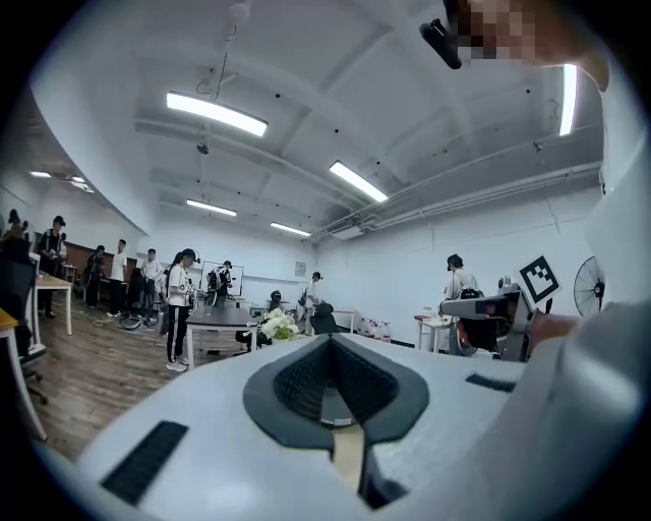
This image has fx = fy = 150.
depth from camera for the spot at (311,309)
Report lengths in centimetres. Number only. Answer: 386.3
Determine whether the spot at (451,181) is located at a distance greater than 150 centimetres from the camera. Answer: Yes
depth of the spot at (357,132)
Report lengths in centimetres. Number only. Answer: 223.4
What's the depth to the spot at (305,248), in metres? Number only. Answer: 6.403
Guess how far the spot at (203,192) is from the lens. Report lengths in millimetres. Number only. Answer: 3367
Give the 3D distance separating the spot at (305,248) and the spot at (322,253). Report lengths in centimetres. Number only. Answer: 77.0
